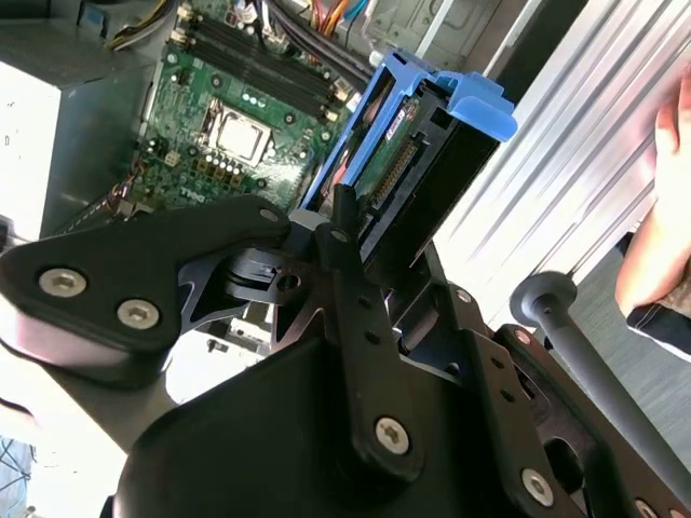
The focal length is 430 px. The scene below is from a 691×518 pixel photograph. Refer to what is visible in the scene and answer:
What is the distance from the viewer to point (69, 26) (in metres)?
0.376

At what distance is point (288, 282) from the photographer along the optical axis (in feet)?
0.378

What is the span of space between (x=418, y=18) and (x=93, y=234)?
0.384 meters

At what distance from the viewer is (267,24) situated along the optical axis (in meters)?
0.342

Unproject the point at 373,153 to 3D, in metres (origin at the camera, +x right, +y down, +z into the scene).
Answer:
(0.010, -0.037, 0.155)

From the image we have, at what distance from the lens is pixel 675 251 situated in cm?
48.8

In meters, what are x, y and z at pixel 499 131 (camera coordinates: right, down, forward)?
(0.041, -0.033, 0.113)

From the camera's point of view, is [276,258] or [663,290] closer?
[276,258]

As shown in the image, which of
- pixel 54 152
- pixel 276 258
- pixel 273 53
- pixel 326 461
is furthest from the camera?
pixel 273 53

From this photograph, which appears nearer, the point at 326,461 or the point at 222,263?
the point at 326,461

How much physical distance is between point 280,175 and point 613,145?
34.6 cm

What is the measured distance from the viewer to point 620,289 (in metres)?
0.589

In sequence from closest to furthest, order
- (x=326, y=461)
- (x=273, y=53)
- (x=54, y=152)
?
(x=326, y=461) < (x=54, y=152) < (x=273, y=53)

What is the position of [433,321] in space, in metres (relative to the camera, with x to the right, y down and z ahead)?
(0.025, 0.018, 0.122)

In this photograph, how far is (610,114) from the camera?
0.421 metres

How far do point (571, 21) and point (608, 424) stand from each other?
0.736 ft

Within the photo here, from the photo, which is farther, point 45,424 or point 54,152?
point 54,152

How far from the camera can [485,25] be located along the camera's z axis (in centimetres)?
37.8

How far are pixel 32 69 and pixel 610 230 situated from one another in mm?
557

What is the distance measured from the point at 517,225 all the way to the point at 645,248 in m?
0.166

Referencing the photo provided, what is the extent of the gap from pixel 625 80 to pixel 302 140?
316 mm

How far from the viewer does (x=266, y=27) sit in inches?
13.81

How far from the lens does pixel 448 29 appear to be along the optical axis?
1.258 feet
